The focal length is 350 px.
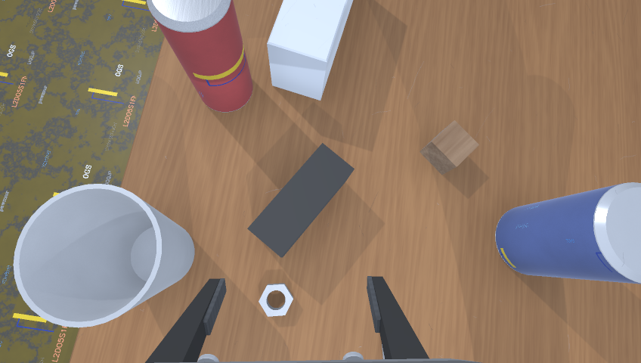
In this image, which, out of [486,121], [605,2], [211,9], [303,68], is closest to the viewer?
[211,9]

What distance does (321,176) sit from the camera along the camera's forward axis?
0.939 feet

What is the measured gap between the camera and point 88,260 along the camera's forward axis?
255 millimetres

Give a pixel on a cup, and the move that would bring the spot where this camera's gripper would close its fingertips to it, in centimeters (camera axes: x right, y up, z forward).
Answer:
[97, 255], offset (-15.9, -1.7, 12.9)

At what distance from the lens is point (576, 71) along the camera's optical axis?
0.387 m

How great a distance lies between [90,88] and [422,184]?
111.4cm

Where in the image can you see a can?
[208,48]

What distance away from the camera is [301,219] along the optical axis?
0.278 m

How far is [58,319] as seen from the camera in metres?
0.194

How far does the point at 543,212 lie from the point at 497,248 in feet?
0.218

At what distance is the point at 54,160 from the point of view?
3.320 feet

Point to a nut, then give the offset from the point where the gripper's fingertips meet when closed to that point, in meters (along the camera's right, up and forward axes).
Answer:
(273, 310), offset (-0.031, -0.071, 0.163)

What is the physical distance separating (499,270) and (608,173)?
16.2 centimetres

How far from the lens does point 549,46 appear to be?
0.391 metres

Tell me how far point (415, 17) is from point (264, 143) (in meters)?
0.219

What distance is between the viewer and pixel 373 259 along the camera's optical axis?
1.074 feet

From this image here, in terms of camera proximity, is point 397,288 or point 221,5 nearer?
point 221,5

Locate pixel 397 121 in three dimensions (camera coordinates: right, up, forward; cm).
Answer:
(7.9, 6.2, 35.8)

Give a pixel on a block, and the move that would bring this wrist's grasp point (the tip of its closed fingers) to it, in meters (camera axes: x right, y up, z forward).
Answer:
[301, 200], offset (-0.006, 0.024, 0.145)

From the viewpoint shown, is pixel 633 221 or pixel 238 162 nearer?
pixel 633 221

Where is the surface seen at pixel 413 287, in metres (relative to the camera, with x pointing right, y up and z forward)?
(0.087, -0.099, 0.325)
